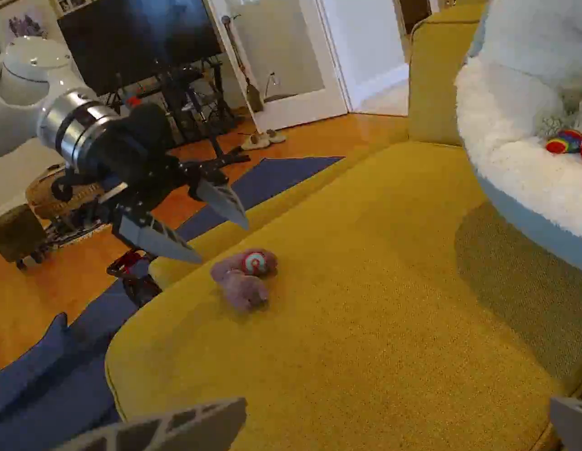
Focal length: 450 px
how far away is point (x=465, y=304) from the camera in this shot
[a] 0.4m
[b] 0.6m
a
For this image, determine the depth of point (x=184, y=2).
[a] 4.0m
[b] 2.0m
a
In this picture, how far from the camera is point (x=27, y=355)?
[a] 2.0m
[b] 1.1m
a
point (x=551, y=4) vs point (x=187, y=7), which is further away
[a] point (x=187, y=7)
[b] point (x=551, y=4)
a
